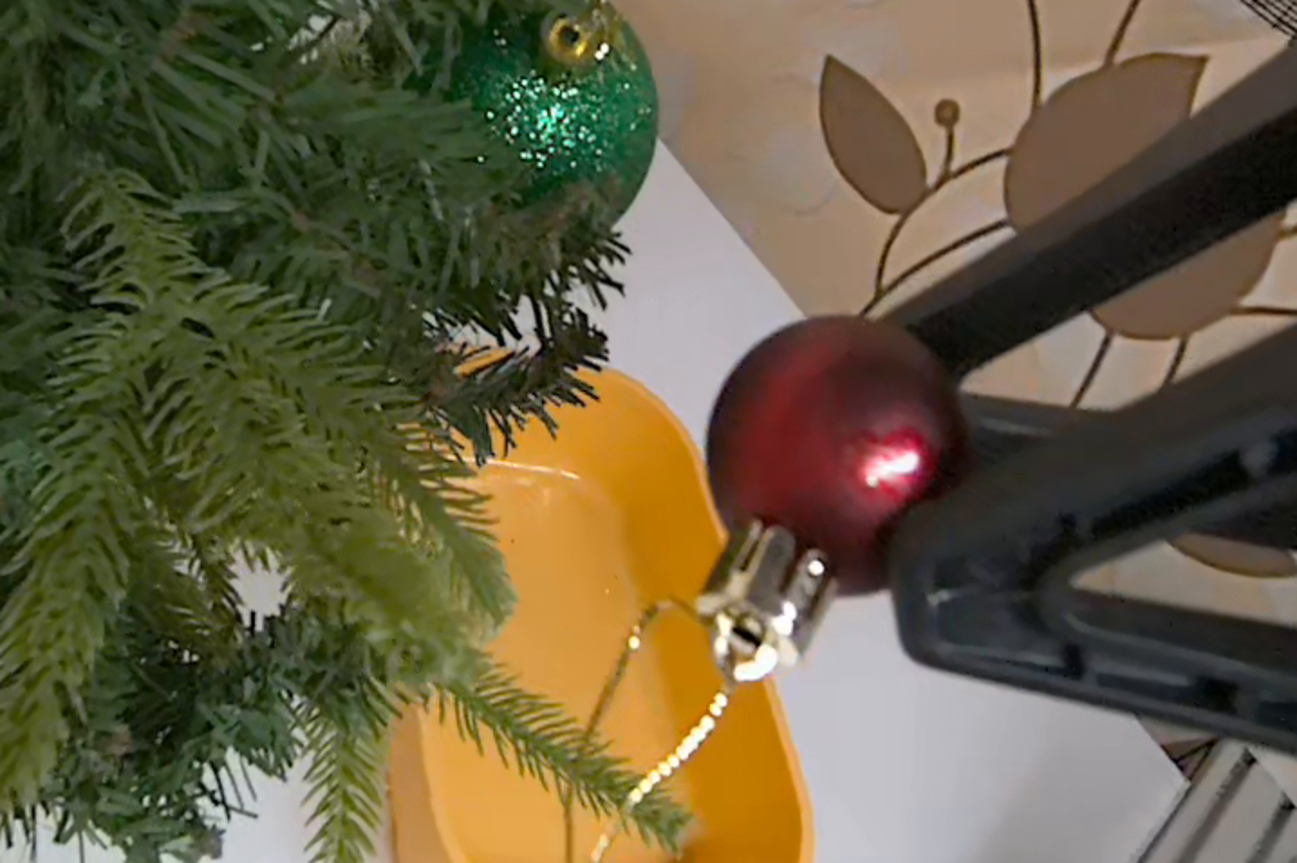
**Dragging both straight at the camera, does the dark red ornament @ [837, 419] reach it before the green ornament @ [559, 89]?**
Yes

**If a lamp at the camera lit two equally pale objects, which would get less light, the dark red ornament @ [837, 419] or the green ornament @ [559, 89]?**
The green ornament

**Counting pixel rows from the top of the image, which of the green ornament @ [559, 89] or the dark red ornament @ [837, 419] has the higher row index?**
The dark red ornament

